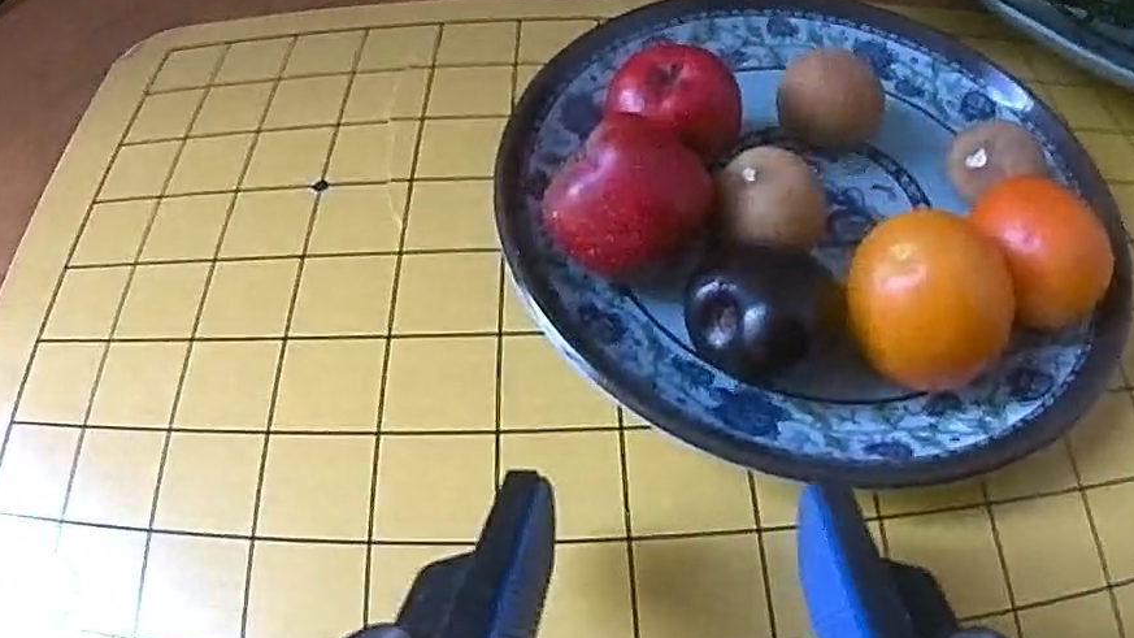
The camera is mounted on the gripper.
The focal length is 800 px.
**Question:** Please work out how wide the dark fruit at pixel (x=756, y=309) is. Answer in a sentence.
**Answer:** It measures about 0.026 m.

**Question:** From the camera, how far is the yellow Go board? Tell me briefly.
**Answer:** Looks like 0.149 m.

